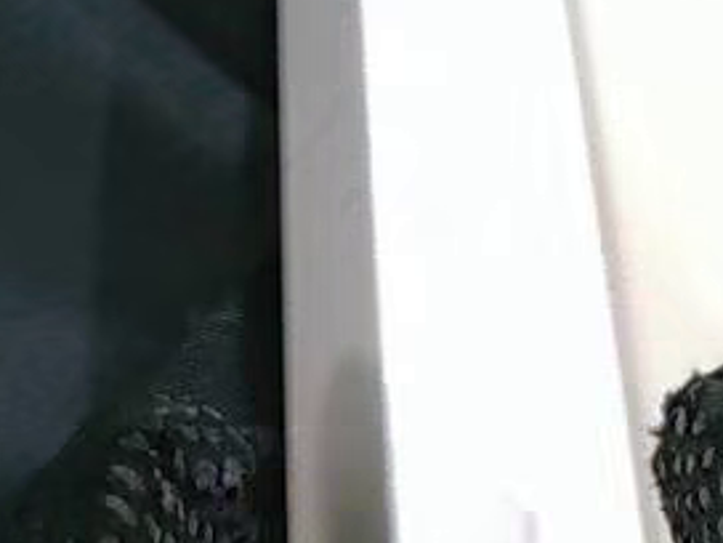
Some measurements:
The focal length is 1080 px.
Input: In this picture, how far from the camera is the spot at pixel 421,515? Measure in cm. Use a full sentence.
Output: The spot at pixel 421,515 appears at a camera distance of 10 centimetres.
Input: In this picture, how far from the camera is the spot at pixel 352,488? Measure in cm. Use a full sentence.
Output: The spot at pixel 352,488 appears at a camera distance of 11 centimetres.
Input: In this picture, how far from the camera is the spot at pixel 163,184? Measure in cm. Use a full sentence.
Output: The spot at pixel 163,184 appears at a camera distance of 14 centimetres.
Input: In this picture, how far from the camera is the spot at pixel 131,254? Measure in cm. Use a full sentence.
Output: The spot at pixel 131,254 appears at a camera distance of 13 centimetres.
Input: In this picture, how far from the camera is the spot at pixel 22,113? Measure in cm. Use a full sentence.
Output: The spot at pixel 22,113 appears at a camera distance of 13 centimetres.
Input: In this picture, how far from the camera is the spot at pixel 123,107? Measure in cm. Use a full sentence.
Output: The spot at pixel 123,107 appears at a camera distance of 14 centimetres.
